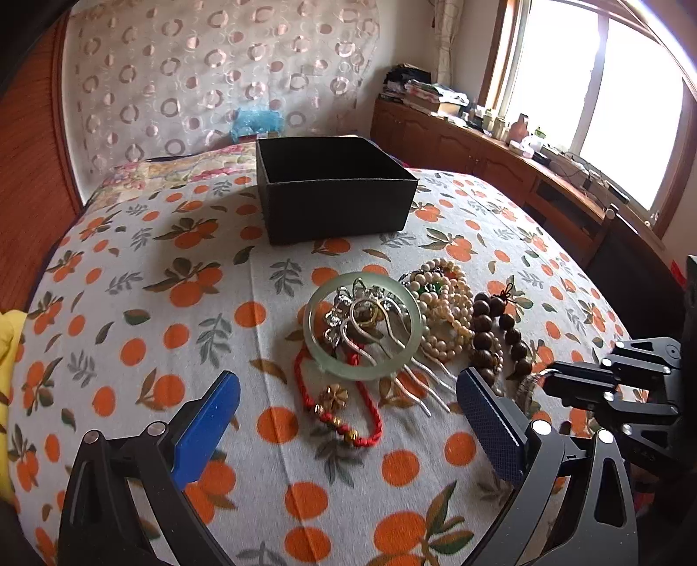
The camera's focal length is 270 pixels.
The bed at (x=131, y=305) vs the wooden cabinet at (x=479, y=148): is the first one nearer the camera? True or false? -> true
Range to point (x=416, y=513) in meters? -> about 0.098 metres
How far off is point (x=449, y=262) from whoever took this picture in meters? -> about 0.224 metres
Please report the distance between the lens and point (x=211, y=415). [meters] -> about 0.081 metres
